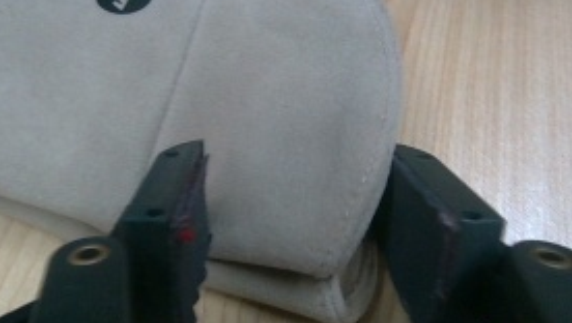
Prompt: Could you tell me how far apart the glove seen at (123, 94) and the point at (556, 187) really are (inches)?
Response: Looks like 4.3 inches.

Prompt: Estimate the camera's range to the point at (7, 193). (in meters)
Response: Roughly 0.101 meters.

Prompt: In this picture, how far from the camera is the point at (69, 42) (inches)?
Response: 4.8 inches, roughly.

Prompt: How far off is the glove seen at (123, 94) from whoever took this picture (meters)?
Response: The depth is 0.109 meters.

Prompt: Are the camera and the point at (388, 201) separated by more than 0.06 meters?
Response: Yes

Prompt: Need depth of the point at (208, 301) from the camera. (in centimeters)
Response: About 9.8 centimeters.

